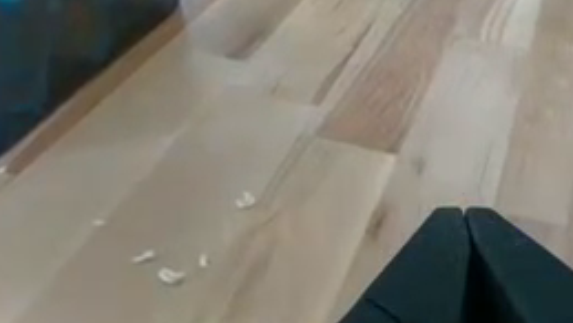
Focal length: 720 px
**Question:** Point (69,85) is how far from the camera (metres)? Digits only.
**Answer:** 0.336

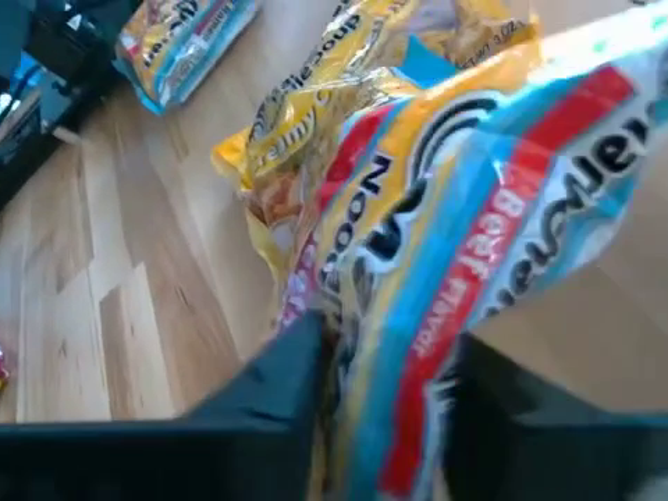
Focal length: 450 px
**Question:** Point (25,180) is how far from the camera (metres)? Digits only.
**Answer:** 0.439

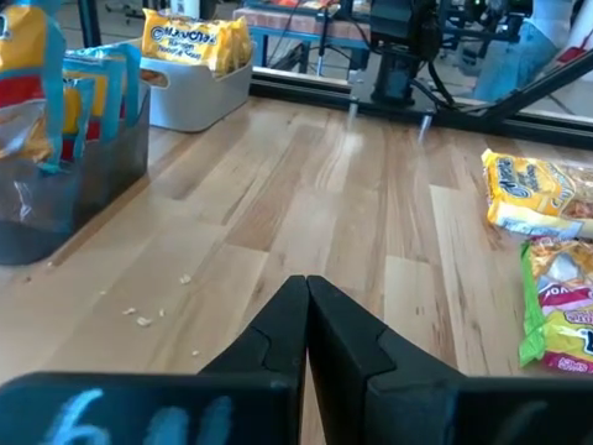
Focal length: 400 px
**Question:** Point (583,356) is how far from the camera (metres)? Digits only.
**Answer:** 0.237

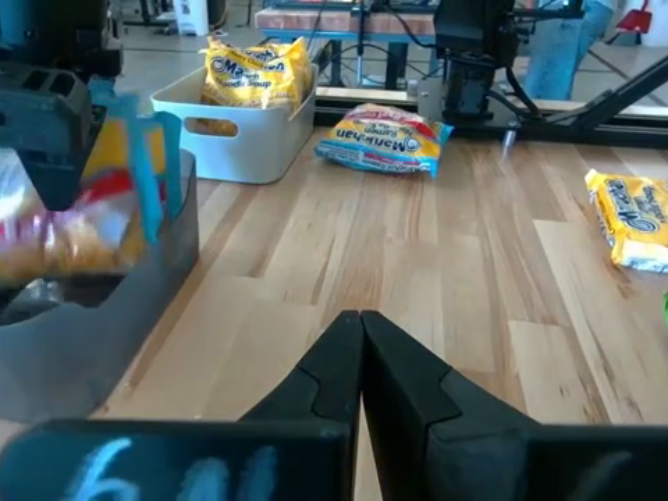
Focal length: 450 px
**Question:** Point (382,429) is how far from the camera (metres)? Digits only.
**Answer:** 0.083

